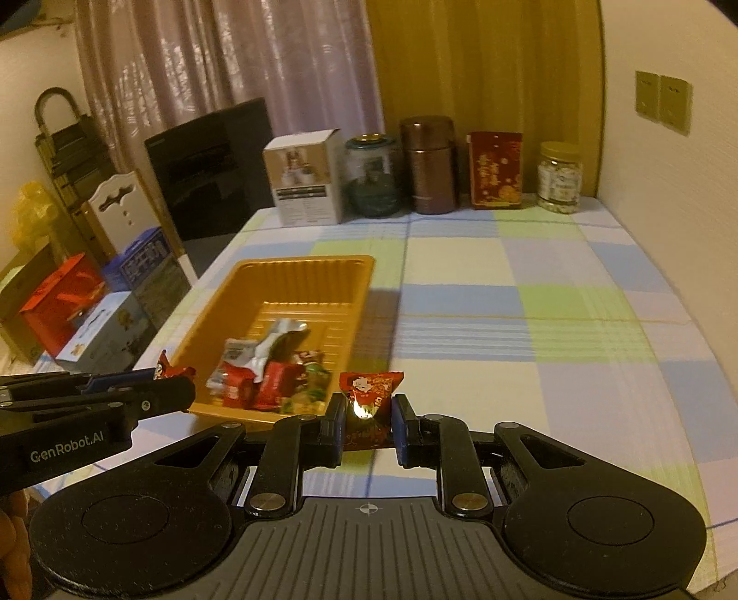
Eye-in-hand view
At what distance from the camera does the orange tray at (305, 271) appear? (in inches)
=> 19.2
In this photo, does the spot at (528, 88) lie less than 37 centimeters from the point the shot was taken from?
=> No
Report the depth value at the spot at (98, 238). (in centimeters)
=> 107.9
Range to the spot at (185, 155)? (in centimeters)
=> 81.9
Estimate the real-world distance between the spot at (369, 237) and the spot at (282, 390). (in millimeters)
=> 382
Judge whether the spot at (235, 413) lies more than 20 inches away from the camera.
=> No
